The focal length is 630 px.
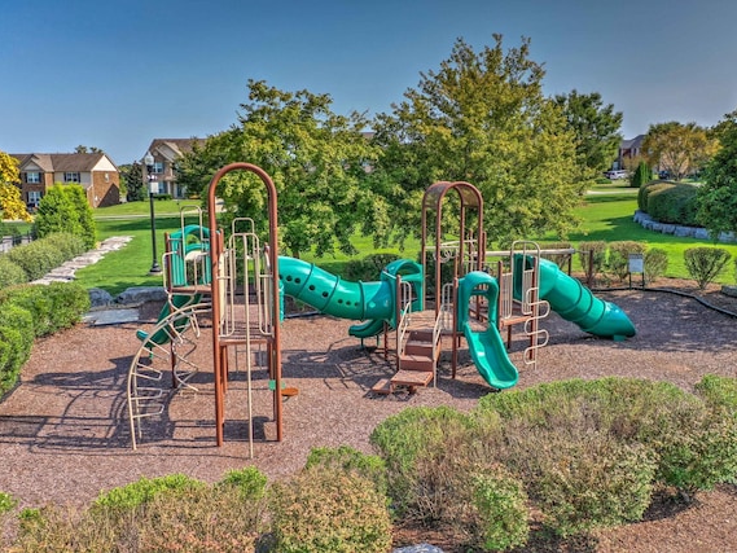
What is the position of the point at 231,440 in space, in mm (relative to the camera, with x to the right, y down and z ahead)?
(-1772, 2123, 8116)

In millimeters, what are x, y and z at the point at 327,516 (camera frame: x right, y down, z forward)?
(-303, 1751, 4600)

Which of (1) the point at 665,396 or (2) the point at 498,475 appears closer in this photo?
(2) the point at 498,475

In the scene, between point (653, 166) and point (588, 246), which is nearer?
point (588, 246)

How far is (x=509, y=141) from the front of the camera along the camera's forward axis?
15.5 metres

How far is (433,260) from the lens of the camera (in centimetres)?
1803

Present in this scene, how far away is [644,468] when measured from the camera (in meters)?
5.23

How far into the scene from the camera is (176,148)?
71762 mm

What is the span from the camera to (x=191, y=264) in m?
13.9

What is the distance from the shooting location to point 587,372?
10777mm

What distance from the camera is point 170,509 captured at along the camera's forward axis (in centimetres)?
491

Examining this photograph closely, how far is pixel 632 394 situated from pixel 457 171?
9.26 m

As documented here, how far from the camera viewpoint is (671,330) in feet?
43.9

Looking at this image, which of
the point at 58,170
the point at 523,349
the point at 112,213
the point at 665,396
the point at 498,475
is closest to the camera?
the point at 498,475

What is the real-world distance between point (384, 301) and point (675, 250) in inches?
694

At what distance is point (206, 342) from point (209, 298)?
6.85ft

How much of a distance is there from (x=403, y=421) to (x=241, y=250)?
31.5 feet

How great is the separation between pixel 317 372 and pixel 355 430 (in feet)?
9.03

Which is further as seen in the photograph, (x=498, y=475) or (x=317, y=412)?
(x=317, y=412)

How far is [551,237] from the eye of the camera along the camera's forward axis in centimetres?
2954

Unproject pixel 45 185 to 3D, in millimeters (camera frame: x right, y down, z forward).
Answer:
(-33719, -9481, 65639)

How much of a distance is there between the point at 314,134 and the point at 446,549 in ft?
38.0

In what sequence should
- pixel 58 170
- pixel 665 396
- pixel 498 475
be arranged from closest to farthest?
1. pixel 498 475
2. pixel 665 396
3. pixel 58 170
